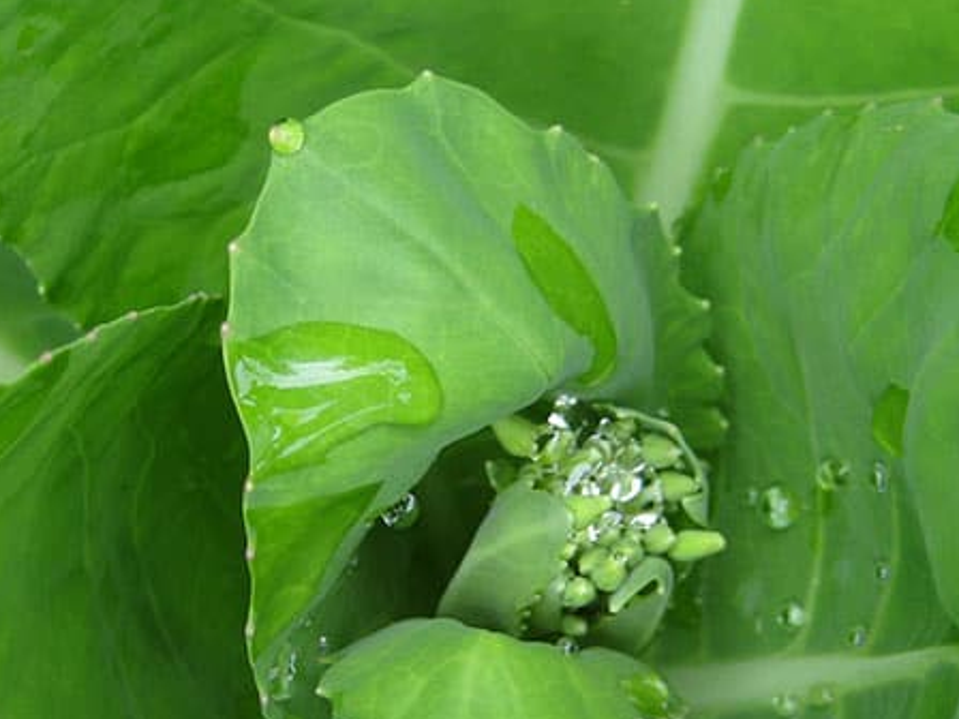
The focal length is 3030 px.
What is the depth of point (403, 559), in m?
0.32
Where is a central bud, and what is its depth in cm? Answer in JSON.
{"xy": [585, 527], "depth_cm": 29.3}
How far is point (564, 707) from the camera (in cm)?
27.5
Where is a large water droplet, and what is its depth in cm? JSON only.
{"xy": [326, 390], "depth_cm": 26.1}
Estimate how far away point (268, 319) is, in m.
0.26
